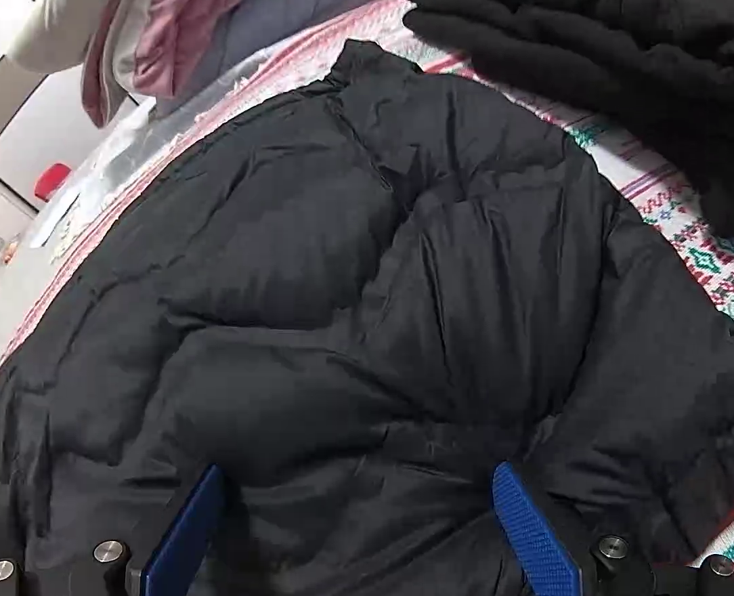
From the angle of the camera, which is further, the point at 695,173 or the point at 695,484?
the point at 695,173

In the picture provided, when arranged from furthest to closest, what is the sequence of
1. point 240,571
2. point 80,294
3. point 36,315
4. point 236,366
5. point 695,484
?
point 36,315
point 80,294
point 236,366
point 240,571
point 695,484

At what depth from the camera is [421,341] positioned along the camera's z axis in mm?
114

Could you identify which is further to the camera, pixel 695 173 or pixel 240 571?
pixel 695 173

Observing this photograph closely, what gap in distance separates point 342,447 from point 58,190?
5.495 ft

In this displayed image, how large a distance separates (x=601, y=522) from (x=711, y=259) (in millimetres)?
115

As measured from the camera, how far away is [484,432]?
0.110m

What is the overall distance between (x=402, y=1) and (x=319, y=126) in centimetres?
43.9

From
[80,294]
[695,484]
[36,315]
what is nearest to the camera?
[695,484]

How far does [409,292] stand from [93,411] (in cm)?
13.8

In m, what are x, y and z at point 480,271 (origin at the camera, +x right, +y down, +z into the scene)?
(0.032, -0.008, 0.116)

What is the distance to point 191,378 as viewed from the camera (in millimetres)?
132

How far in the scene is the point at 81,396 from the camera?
15.0 centimetres

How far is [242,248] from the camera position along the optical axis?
0.152 meters

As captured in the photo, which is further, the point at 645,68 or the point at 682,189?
the point at 682,189

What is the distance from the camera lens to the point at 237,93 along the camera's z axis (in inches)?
20.43

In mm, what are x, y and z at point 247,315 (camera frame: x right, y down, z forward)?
(-41, 6, 140)

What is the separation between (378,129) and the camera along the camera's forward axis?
0.165m

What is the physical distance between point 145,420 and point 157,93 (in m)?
0.567

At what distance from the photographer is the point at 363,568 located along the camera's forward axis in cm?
9.7

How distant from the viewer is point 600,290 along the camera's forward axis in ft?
0.377

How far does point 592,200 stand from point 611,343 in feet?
0.156

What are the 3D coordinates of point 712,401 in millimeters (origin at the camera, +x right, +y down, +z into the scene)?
(95, 24, 82)
